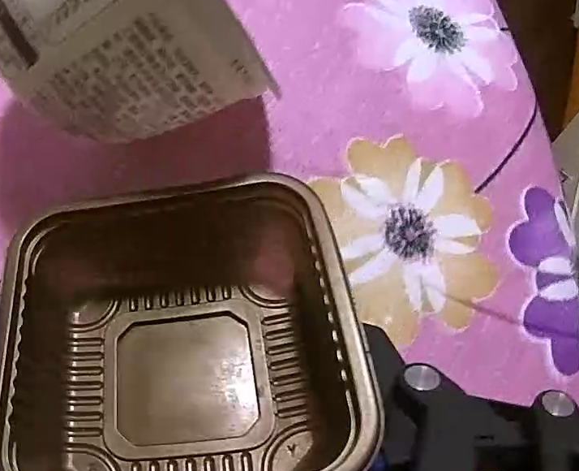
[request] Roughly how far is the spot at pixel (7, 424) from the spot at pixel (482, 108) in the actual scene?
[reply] Close to 17.1 centimetres.
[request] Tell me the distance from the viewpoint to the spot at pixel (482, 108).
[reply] About 16.9 centimetres.
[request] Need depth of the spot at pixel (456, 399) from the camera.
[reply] The spot at pixel (456, 399) sits about 8.0 centimetres away.
